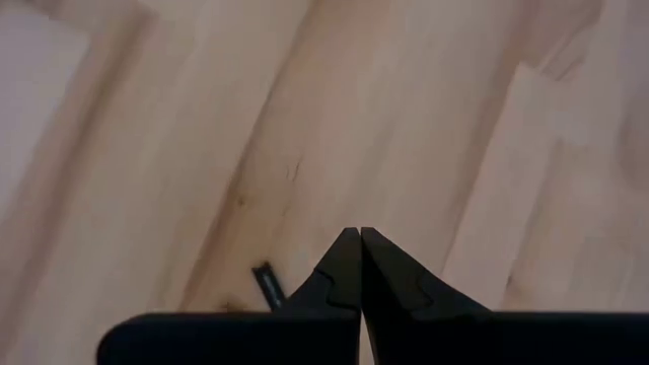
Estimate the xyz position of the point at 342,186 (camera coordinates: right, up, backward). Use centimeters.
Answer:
(0.9, 0.0, -19.2)

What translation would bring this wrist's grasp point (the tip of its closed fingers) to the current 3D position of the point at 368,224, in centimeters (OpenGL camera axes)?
(1.5, -0.4, -8.5)

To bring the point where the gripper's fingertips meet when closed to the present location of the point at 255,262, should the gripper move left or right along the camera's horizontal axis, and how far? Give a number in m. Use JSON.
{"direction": "left", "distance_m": 0.049}

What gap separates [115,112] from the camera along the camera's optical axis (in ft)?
0.551

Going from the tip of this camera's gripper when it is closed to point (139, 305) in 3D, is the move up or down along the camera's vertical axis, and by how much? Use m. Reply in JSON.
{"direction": "down", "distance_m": 0.043}

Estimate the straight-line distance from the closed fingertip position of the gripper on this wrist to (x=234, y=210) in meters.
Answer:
0.092

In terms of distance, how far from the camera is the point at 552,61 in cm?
22.4

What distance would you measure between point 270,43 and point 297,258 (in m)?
0.122

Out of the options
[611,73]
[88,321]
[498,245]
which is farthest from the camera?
[611,73]

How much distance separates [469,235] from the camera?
20.7 cm

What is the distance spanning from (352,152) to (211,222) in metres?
0.088

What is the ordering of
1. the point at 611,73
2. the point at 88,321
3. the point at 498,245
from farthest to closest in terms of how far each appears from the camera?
the point at 611,73 → the point at 498,245 → the point at 88,321

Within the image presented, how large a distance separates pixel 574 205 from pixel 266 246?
0.688ft

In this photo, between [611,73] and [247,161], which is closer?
[247,161]

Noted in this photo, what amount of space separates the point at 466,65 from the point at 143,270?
225 millimetres

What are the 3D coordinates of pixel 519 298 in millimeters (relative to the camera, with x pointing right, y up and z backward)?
(127, -74, -214)

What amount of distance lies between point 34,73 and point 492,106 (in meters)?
0.258

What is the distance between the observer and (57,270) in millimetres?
161

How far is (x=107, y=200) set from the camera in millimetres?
166

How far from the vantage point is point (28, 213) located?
0.522 feet

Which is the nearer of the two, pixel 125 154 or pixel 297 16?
pixel 125 154

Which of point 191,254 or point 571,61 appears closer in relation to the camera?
point 191,254

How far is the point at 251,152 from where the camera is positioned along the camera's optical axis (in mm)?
182

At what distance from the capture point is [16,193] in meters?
0.158

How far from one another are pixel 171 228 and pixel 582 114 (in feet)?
0.907

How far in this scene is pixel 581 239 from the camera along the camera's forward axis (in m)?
0.225

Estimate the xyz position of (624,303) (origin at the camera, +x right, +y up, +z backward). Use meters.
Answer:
(0.211, -0.084, -0.231)
